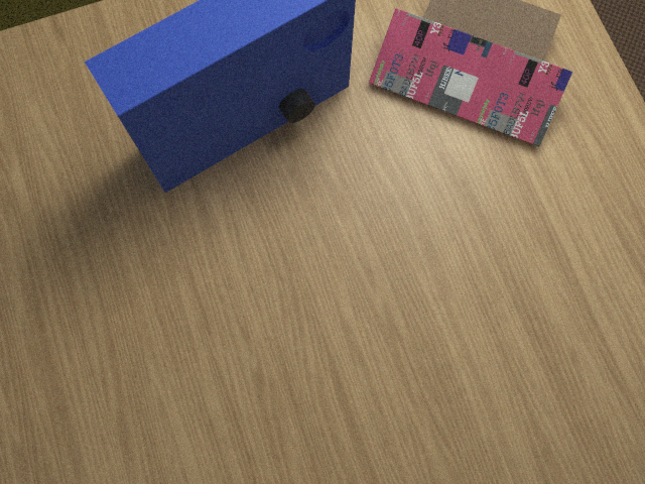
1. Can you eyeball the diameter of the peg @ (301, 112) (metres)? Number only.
0.030
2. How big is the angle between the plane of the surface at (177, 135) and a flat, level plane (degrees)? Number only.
90
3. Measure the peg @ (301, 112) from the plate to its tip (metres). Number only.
0.015
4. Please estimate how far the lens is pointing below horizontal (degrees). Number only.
74
